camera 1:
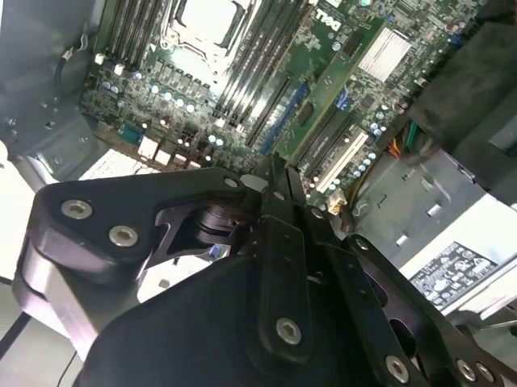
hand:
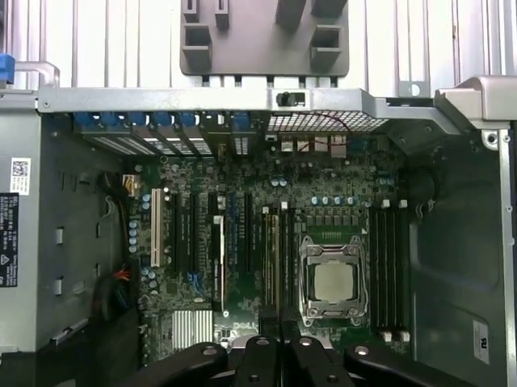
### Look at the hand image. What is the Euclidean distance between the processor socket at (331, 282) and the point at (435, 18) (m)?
0.36

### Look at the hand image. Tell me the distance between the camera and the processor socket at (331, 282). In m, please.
0.36

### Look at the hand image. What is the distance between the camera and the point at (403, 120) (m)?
0.25

